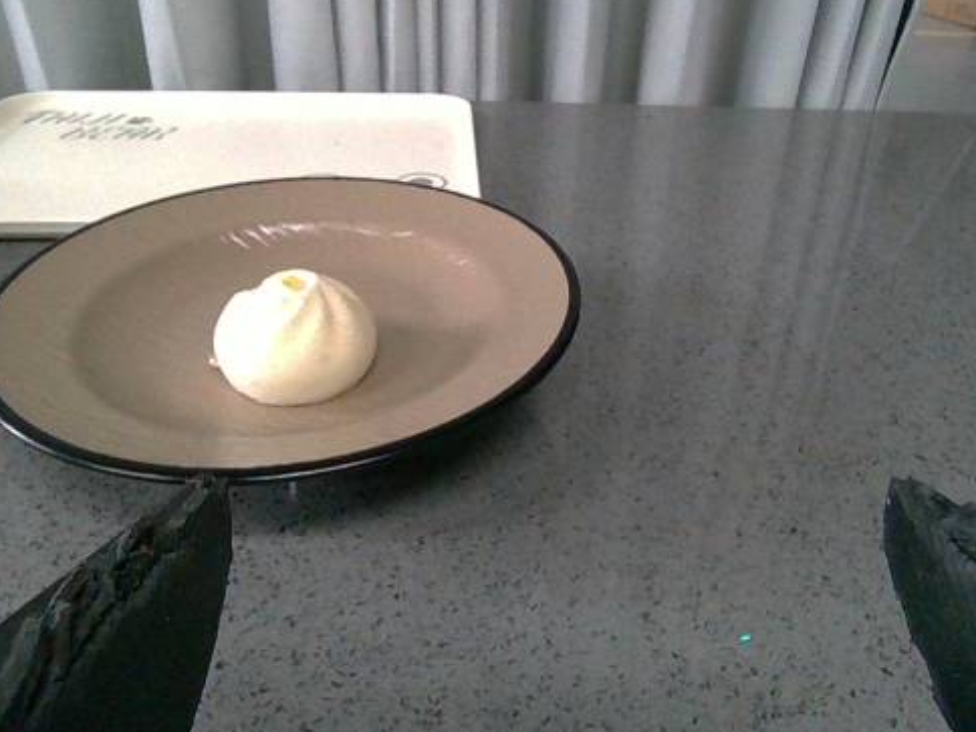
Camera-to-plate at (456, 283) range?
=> Its depth is about 35.1 cm.
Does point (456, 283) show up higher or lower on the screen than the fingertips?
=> In the picture, point (456, 283) appears higher than the fingertips.
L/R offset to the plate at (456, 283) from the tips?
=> Just about 1.7 cm to the left.
